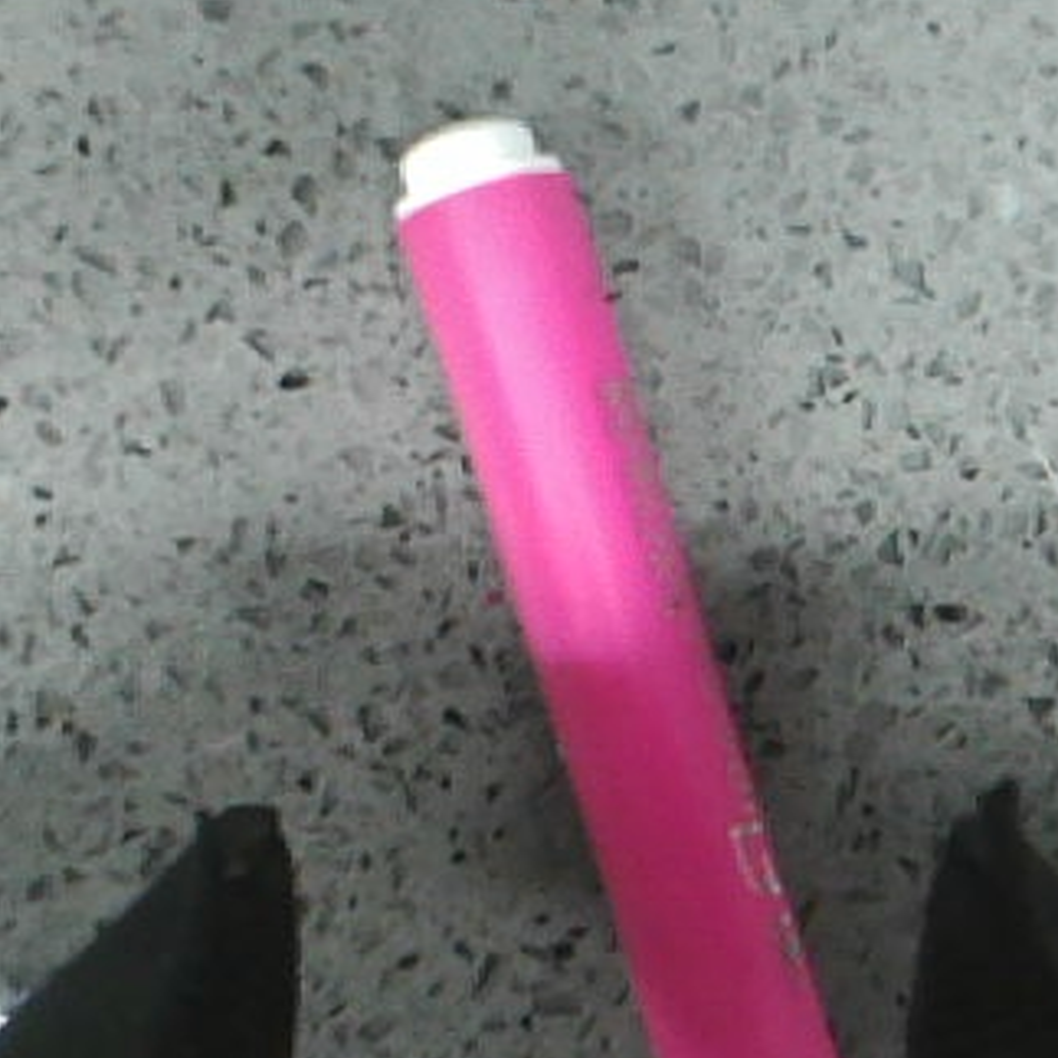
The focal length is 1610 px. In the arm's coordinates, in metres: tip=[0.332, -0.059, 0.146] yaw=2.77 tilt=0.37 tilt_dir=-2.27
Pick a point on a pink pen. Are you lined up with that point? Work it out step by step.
Pink pen: at (643, 732)
Spot straight below the gripper: (581, 851)
Gap right in the image ≈ 0.005 m
Gap up in the image ≈ 0.010 m
Image right, in the arm's axes = (cos(yaw), sin(yaw)) = (cos(2.77), sin(2.77)) = (-0.932, 0.363)
Image up, in the arm's axes = (-sin(yaw), cos(yaw)) = (-0.363, -0.932)
Move = gap right × image right + gap up × image up = 0.005 × (-0.932, 0.363) + 0.010 × (-0.363, -0.932) = (-0.008, -0.008) m
Target = tip + move = (0.332, -0.059) + (-0.008, -0.008) = (0.324, -0.067) m
Length of the move = √((-0.008)² + (-0.008)²) = 0.011 m
Lined up (within 0.02 m)? 0.011 < 0.02, so yes
